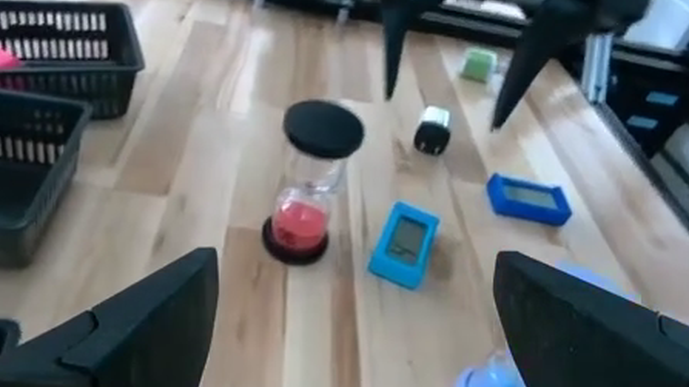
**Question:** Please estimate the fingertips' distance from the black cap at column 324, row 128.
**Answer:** 7.0 in.

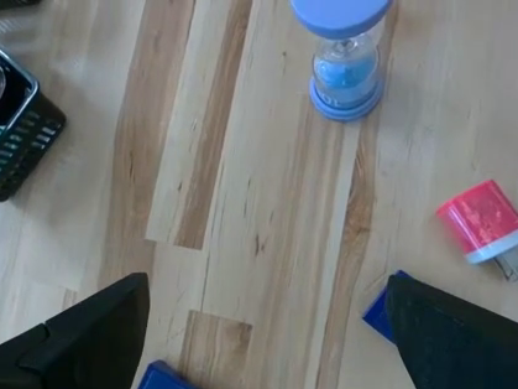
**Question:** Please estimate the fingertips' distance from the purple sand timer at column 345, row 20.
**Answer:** 4.8 in.

